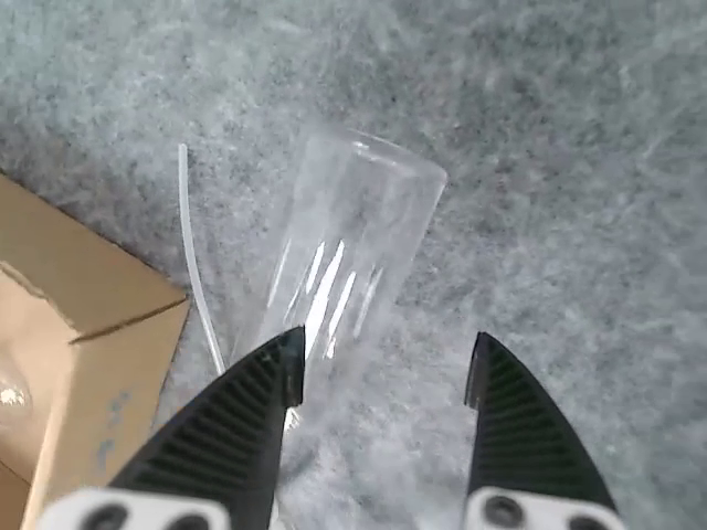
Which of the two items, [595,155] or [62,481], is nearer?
[595,155]

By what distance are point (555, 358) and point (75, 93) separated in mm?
207

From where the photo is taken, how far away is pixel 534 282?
158 millimetres

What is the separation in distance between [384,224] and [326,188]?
0.97 inches

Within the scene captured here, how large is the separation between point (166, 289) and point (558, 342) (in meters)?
0.146

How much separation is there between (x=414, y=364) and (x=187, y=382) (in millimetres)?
102

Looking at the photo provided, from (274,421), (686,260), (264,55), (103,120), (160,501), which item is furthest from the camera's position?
(103,120)

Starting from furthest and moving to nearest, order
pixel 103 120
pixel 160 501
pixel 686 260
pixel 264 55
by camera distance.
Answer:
pixel 103 120, pixel 264 55, pixel 686 260, pixel 160 501

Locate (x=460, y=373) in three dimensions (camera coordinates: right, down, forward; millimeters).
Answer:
(33, 37, 170)

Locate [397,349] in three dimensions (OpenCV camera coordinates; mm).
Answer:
(12, 30, 177)

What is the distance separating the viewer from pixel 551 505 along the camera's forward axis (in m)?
0.077

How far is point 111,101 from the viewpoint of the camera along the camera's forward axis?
0.641ft

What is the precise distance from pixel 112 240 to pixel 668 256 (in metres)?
0.206

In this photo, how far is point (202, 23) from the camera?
0.577ft

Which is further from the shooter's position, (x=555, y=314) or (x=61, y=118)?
(x=61, y=118)

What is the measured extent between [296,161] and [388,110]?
0.037 meters

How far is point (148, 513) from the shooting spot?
7.6cm

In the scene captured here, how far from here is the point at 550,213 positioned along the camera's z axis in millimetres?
153

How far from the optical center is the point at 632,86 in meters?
0.140

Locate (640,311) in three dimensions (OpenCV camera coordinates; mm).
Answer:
(83, 14, 150)

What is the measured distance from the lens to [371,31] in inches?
6.24

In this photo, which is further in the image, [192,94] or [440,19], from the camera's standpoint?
[192,94]

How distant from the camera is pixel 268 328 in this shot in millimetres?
194
